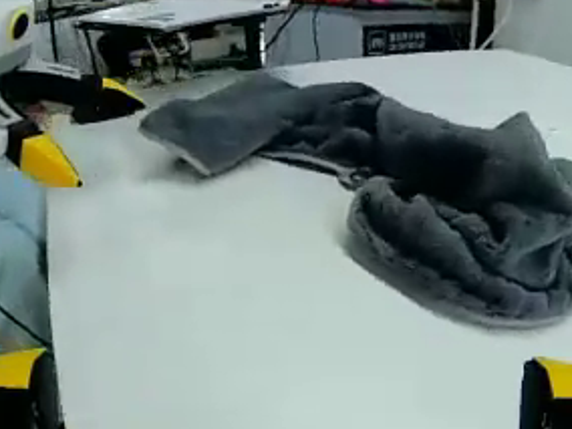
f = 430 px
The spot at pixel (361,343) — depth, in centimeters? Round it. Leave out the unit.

23

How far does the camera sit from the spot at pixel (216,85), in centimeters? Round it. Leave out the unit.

70

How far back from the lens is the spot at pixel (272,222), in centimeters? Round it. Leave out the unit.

34

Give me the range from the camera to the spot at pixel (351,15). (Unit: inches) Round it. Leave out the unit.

83

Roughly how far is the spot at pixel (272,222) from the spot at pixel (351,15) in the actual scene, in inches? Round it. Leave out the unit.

82

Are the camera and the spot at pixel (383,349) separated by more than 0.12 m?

Yes

